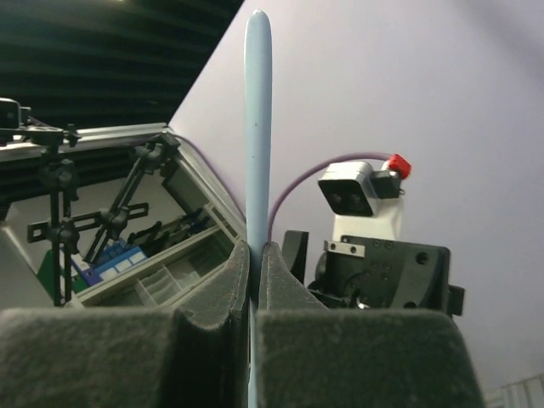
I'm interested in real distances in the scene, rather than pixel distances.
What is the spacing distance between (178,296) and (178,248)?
388 millimetres

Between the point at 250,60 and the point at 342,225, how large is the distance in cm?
18.7

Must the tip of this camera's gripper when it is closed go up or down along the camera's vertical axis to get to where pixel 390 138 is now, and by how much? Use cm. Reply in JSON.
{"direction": "up", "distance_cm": 14.3}

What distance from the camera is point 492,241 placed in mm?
569

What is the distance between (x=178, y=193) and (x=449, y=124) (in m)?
3.009

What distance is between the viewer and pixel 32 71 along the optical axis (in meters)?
1.969

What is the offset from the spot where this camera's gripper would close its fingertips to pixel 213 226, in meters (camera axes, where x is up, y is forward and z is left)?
(-0.158, 2.801, 0.532)

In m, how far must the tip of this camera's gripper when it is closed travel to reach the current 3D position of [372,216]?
0.152

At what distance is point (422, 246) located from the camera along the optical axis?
0.701ft

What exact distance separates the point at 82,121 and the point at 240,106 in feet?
7.523

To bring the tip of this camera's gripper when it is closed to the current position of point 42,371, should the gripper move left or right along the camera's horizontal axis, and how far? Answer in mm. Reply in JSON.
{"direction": "left", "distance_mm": 16}

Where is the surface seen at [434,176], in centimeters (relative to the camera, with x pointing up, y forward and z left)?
(5.3, 58.6, -28.3)

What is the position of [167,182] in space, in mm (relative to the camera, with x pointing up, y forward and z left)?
(243, 3352, 1084)

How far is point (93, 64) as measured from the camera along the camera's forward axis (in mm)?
2187

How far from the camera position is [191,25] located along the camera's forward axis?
241.8cm

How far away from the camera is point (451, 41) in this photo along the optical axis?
20.50 inches

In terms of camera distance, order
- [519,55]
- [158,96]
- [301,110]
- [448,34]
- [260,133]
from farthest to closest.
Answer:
[158,96], [301,110], [448,34], [519,55], [260,133]

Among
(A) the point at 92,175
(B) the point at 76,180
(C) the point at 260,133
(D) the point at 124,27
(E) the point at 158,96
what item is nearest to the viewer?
(C) the point at 260,133

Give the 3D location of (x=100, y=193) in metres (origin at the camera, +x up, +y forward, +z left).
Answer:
(0.125, 3.166, 1.663)

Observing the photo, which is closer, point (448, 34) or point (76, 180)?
point (448, 34)

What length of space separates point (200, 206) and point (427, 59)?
9.171 feet

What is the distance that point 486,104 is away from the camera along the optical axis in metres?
0.520

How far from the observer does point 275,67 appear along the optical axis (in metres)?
0.680

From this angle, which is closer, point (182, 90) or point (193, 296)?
point (193, 296)

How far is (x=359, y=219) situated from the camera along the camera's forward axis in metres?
0.283

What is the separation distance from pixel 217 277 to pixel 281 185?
648 mm

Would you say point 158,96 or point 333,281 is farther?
point 158,96
